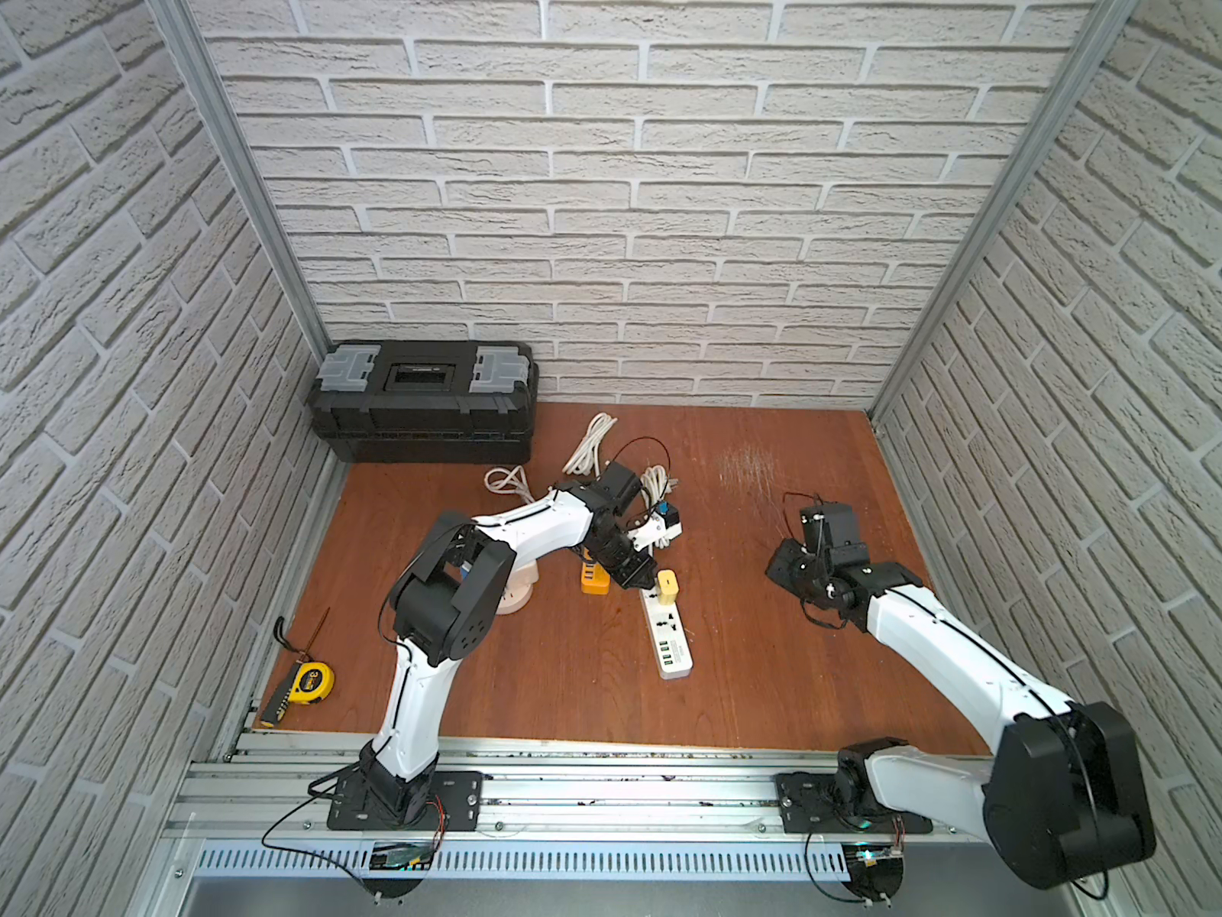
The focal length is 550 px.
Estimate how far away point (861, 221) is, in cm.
94.3
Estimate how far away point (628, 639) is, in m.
0.908
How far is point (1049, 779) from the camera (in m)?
0.408
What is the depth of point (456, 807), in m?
0.746
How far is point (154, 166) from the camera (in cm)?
69.5
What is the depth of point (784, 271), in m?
1.017
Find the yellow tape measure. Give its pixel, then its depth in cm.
(306, 682), 83.5 cm
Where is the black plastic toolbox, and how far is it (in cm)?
(370, 401), 100.5 cm
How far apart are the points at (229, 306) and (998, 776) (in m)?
1.081
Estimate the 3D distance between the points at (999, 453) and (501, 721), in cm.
90.3
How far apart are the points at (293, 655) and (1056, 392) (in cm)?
121.5
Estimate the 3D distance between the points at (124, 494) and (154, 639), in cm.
19.6
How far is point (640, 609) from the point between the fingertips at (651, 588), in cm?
4.2
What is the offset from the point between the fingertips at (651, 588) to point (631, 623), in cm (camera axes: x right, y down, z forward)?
-3.4, 5.9, 0.3
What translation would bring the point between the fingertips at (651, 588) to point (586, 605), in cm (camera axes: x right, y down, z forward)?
-10.9, 3.3, 1.8
